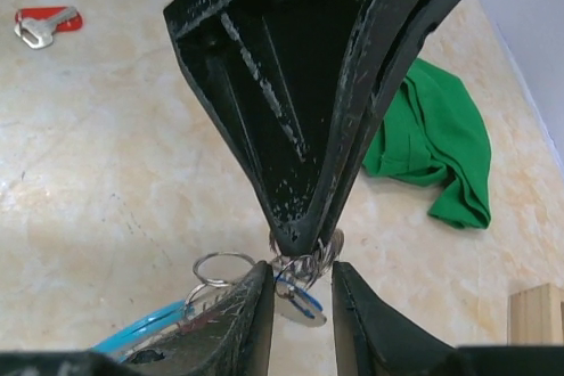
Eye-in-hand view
State whether the green cloth at pixel (432, 140) lies to the right or left of the red key at pixel (39, 13) as seen in the image.
Right.
quick one: in the image, would the green cloth at pixel (432, 140) go down or up to get to the red key at pixel (39, 13)?
Up.
